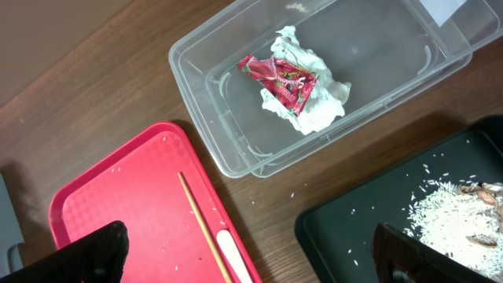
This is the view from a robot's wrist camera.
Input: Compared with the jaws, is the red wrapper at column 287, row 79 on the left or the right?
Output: Right.
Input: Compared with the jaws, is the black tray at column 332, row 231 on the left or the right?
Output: Right.
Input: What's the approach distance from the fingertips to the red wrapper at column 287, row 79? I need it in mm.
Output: 261 millimetres.
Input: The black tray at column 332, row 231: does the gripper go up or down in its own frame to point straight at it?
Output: Down.
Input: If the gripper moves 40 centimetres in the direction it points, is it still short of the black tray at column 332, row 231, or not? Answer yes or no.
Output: No.
